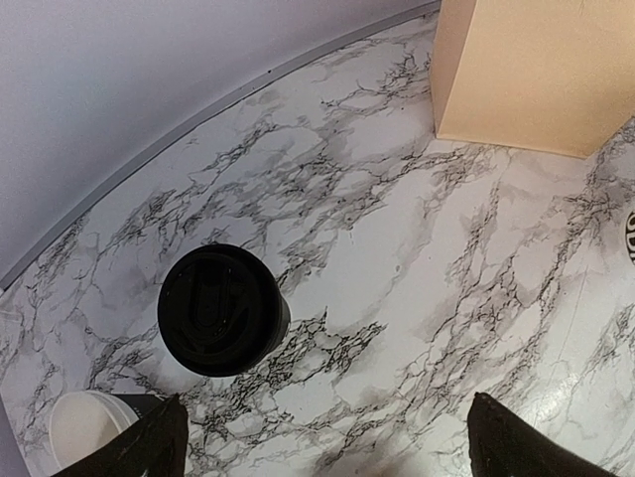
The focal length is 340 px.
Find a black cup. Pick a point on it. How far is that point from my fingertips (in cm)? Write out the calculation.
Where the fingertips would meet: at (326, 419), depth ≈ 9.3 cm
Black cup: at (223, 310), depth ≈ 19.9 cm
Forward = object depth − fingertip depth = 19.9 − 9.3 = 10.6 cm
Right of the fingertips ≈ -6.3 cm
Down from the fingertips ≈ -1.3 cm
Straight-line distance = √(forward² + right² + down²) = √(10.6² + (-6.3)² + (-1.3)²) = 12.4 cm
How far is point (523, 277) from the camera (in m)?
0.30
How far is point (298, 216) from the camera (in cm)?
34.1
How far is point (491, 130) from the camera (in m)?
0.32
